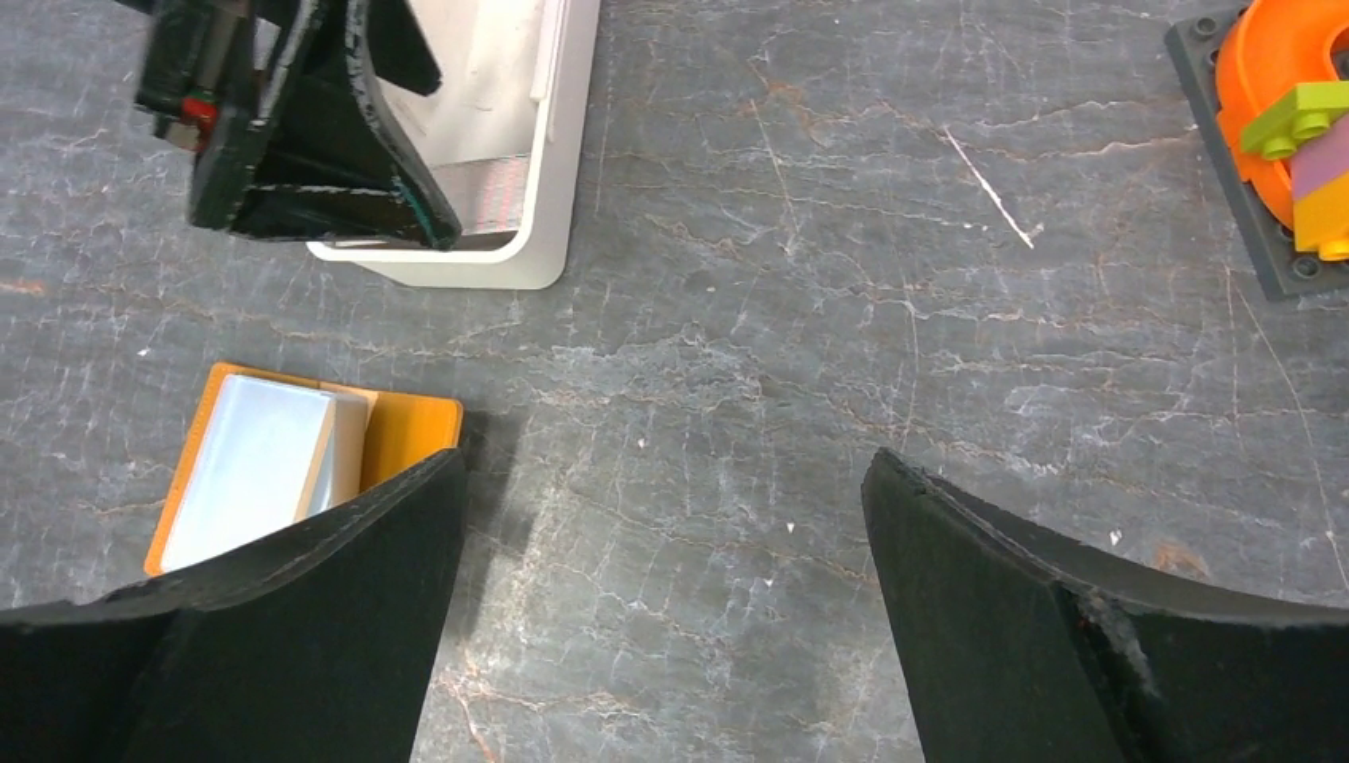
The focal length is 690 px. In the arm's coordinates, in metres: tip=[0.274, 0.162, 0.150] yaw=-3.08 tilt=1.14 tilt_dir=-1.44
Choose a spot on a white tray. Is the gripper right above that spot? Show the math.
White tray: pixel (493, 131)
Where the gripper would land: (721, 507)
Offset right in the picture ≈ -0.110 m
Offset up in the picture ≈ 0.186 m
Picture right, in the arm's axes = (cos(yaw), sin(yaw)) = (cos(-3.08), sin(-3.08)) = (-0.998, -0.062)
Picture up, in the arm's axes = (-sin(yaw), cos(yaw)) = (0.062, -0.998)
Move = offset right × picture right + offset up × picture up = -0.110 × (-0.998, -0.062) + 0.186 × (0.062, -0.998) = (0.121, -0.179) m
Goal = tip + move = (0.274, 0.162) + (0.121, -0.179) = (0.395, -0.017) m
Length of the move = √(0.121² + (-0.179)²) = 0.216 m
Lined up (within 0.02 m)? 0.216 ≥ 0.02, so no
